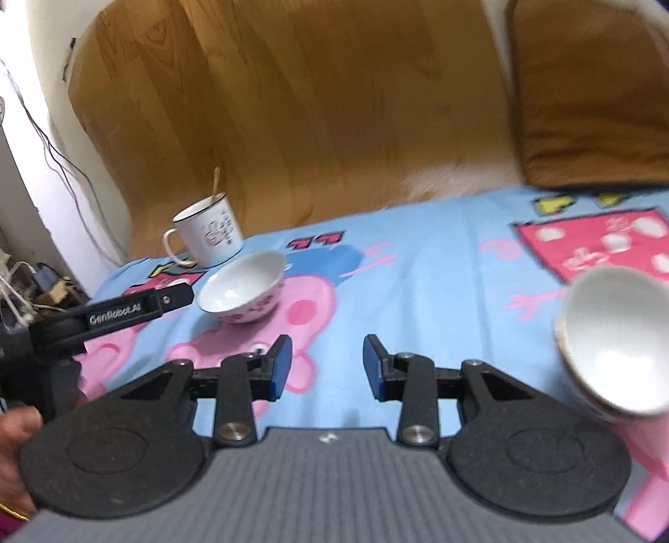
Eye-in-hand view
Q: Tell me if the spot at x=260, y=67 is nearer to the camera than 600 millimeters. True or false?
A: True
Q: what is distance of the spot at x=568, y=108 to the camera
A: Its depth is about 29 centimeters.
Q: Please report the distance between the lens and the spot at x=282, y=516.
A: It's about 4 centimeters away.
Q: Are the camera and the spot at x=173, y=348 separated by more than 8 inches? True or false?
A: True
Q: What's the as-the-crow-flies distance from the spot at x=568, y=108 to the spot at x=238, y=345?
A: Close to 51 centimeters.
